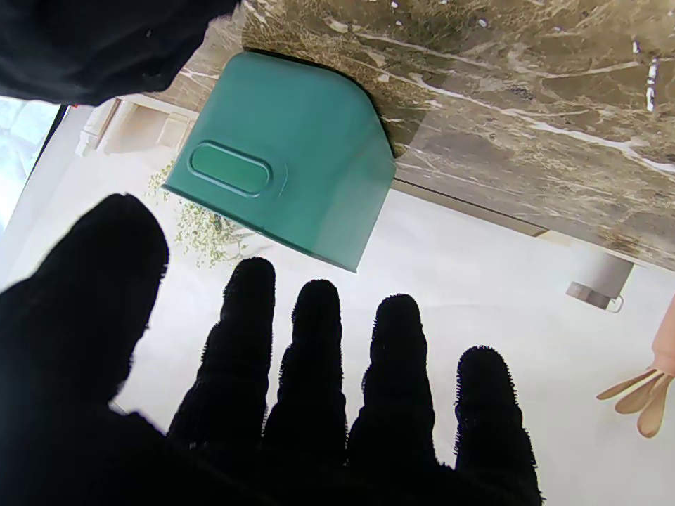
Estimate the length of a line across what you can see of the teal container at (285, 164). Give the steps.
True size ≈ 14.3 cm
Edge pixels: (257, 232), (331, 71)
Size in pixels = √((331 - 257)² + (232 - 71)²) = 177 px
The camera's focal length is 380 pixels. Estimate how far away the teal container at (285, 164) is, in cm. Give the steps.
Depth = focal length · true size / size in pixels = 380 · 14.3 / 177 = 30.7 cm
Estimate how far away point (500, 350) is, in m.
0.535
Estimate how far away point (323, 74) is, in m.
0.312
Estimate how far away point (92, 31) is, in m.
0.143
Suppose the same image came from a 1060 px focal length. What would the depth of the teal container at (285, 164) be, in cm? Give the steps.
Depth = focal length · true size / size in pixels = 1060 · 14.3 / 177 = 85.6 cm
